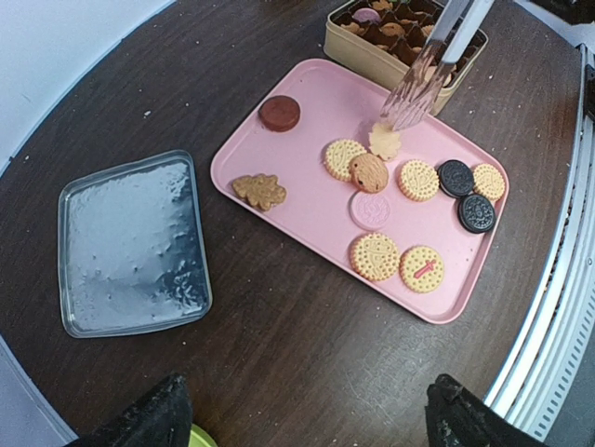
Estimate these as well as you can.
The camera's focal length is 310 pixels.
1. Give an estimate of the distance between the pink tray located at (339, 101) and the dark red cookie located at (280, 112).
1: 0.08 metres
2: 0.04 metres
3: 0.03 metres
1: 0.08 metres
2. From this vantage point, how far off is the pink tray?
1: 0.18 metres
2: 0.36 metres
2: 0.36 metres
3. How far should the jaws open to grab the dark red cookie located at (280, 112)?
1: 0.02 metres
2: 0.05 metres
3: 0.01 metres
2: 0.05 metres
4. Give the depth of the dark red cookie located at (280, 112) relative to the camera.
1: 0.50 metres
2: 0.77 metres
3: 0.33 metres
3: 0.33 metres
